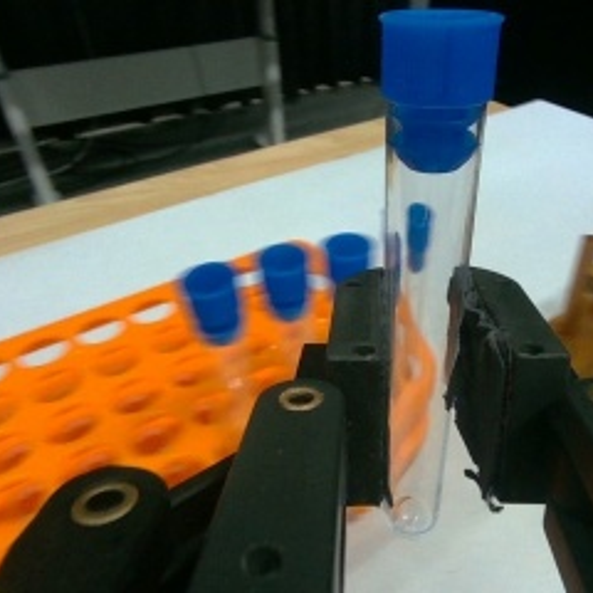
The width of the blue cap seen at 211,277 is 1.1 centimetres.
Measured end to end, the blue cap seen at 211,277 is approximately 2.1 centimetres.
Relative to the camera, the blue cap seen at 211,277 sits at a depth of 14.6 centimetres.
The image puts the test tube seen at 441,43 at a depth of 5.9 centimetres.
